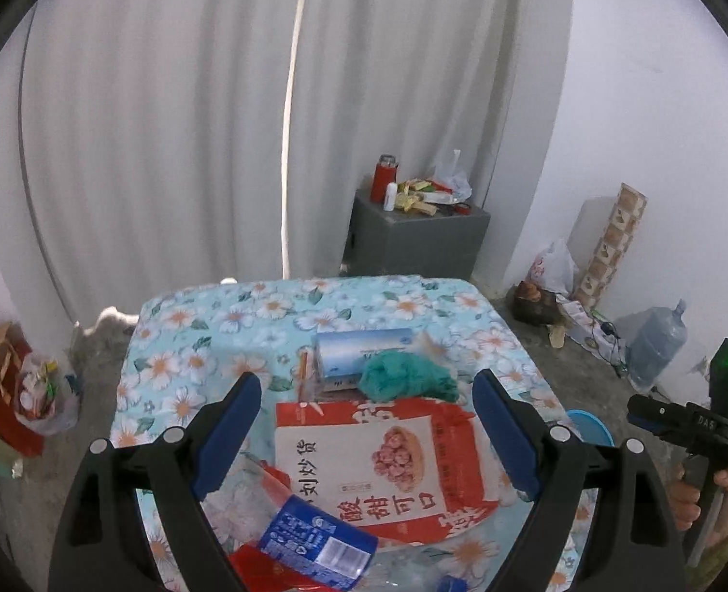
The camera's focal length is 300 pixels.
Question: I need to know: is the table at pixel <182, 327> over 50 centimetres from the camera? (yes/no)
It may not be in the frame, in which case answer "not visible".
Answer: No

Question: When you look at this picture and think about how far things are from the camera, which would you say is nearer, the blue label or point <579, 360>? Reply in plain English. It may not be in the frame, in which case answer "not visible".
Answer: Between the blue label and point <579, 360>, the one that comes first in depth is the blue label.

Question: Distance of the grey cabinet from the lens? Use centimeters. Reply in plain English. It may not be in the frame, in which case answer "not visible".
Answer: In camera coordinates, the grey cabinet has a depth of 107.3 centimetres.

Question: I'd like the distance from the camera to point <399, 376>. Use centimeters. Reply in plain English.
Answer: The picture puts point <399, 376> at a depth of 28.5 centimetres.

Question: Can you tell how far point <445, 117> is from the camera? Use centimeters. Reply in plain English.
Answer: Relative to the camera, point <445, 117> sits at a depth of 111.9 centimetres.

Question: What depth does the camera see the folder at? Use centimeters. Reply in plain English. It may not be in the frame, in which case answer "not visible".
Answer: not visible

Question: What distance is the red flask from the camera at? Use centimeters. Reply in plain English. It may not be in the frame, in which case answer "not visible".
Answer: The red flask appears at a camera distance of 105.9 centimetres.

